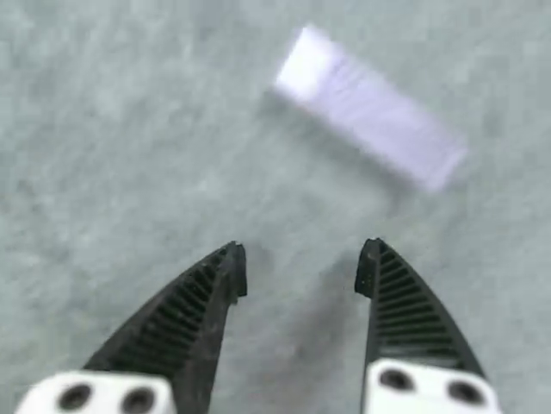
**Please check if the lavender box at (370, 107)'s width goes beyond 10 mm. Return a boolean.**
true

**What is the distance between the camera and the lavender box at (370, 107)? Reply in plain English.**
The distance between the lens and the lavender box at (370, 107) is 12.2 cm.

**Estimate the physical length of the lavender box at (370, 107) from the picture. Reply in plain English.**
End to end, the lavender box at (370, 107) spans about 6.7 cm.

